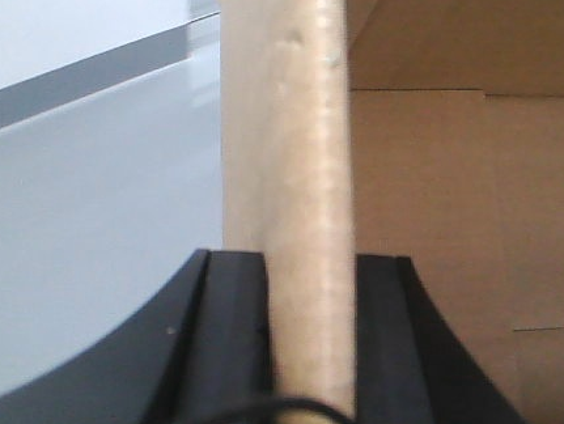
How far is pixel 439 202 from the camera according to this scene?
35.2 cm

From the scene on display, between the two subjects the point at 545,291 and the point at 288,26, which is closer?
the point at 288,26

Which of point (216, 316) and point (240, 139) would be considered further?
point (240, 139)

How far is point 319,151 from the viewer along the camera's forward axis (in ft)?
0.29

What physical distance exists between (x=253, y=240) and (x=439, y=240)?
24.5 cm

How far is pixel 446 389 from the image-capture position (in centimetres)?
8.2

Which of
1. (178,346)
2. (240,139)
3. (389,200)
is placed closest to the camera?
(178,346)

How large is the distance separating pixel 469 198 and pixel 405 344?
0.930ft

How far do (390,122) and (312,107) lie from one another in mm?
271

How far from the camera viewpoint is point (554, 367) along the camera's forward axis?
35.2 centimetres

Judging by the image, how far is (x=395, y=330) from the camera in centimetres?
9.1

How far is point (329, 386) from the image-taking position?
0.08 meters

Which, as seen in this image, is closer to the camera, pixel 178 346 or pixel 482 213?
pixel 178 346

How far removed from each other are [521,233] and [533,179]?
32mm

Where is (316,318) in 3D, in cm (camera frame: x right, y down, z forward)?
(0.4, 1.4, 8.6)

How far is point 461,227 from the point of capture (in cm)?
35.3

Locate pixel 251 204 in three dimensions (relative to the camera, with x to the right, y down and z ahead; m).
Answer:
(-0.006, -0.001, 0.126)

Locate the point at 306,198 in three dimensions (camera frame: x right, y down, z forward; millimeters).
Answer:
(3, -2, 89)

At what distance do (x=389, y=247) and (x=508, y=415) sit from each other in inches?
10.39

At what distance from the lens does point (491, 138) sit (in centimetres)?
36.7

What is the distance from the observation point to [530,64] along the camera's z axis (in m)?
0.33

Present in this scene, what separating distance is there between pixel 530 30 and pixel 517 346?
0.16 meters

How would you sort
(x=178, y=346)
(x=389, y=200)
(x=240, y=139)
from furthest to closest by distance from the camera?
(x=389, y=200)
(x=240, y=139)
(x=178, y=346)
